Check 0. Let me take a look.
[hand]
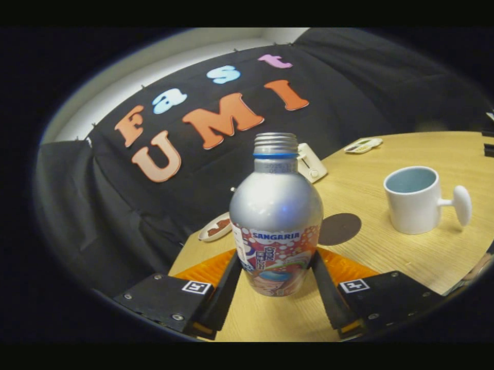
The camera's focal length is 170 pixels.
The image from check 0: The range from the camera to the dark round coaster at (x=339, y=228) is ten inches.
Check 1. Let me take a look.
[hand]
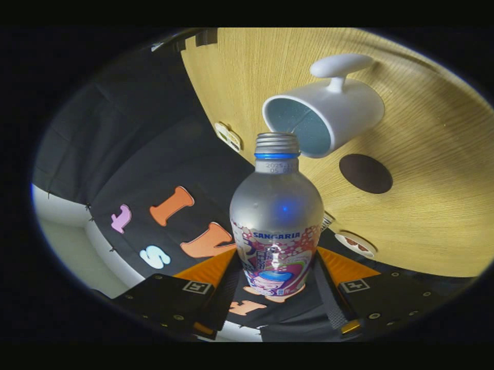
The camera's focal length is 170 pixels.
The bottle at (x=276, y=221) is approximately two inches in width.
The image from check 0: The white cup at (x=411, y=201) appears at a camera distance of five inches.
